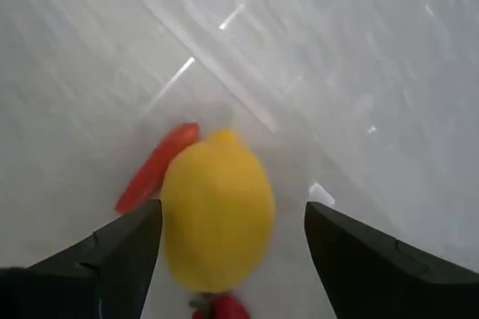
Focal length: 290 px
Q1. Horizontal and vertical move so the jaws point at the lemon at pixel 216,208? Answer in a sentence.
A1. Slide 0.7 cm to the left and 0.2 cm up.

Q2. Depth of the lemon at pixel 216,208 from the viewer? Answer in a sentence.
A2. It's 10.5 cm away.

